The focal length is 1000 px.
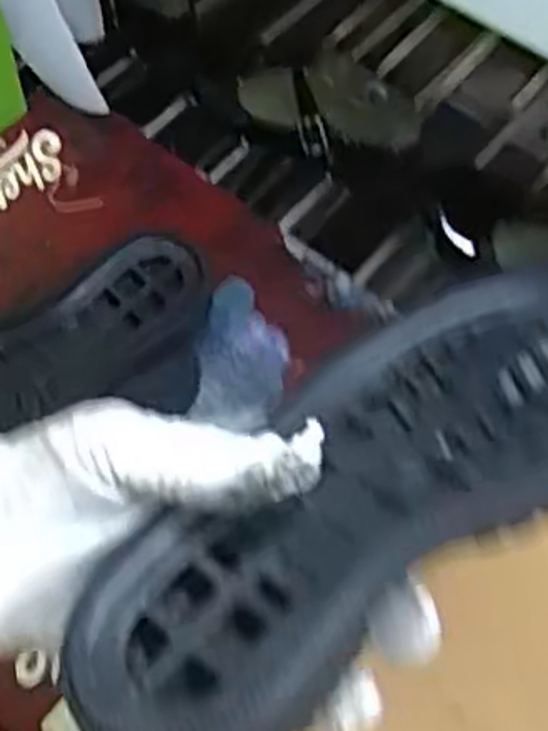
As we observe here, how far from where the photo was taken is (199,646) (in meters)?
0.28

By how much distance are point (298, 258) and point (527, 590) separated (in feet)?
0.75

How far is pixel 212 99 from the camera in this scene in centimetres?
78.9

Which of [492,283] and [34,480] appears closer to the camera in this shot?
[34,480]

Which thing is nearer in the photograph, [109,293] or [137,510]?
[137,510]

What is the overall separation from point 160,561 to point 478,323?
0.429 feet

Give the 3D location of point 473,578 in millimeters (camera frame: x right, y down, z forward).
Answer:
(101, 107, 567)

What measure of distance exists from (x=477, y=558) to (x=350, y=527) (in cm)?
29.3

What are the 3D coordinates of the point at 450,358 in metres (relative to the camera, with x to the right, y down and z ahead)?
(0.057, -0.003, 0.343)

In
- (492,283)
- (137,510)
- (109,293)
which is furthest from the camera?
(109,293)

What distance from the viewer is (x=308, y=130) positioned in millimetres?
685

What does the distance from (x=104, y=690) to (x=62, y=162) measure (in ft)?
1.55

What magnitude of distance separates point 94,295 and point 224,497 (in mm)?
318

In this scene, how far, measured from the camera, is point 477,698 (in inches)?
21.17

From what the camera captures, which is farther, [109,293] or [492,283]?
[109,293]

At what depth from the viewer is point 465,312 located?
13.63 inches

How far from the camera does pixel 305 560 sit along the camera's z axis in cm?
29.3

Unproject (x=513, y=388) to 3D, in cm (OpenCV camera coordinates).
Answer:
(7.5, 0.6, 33.6)

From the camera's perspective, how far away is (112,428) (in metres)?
0.30

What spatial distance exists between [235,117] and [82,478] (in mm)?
548

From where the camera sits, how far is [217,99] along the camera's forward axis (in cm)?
78.9

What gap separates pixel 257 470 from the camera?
0.28m

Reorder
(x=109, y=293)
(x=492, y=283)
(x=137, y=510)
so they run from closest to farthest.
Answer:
(x=137, y=510)
(x=492, y=283)
(x=109, y=293)
